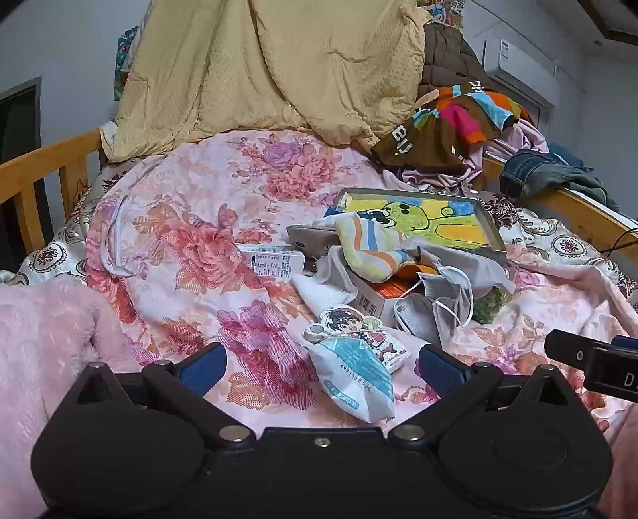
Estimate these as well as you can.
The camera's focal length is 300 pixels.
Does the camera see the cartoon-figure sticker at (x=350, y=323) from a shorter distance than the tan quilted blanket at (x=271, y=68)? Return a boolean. True
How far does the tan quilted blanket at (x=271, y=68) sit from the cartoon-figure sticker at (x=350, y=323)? 109.1 centimetres.
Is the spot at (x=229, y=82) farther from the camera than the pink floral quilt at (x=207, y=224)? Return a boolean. True
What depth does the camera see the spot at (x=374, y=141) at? 93.9 centimetres.
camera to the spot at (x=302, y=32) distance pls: 95.8 centimetres.
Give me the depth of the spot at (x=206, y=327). 26.5 centimetres.
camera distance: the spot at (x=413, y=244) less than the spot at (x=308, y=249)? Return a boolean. True
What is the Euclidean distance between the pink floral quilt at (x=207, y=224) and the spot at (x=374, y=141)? 72.0 centimetres.
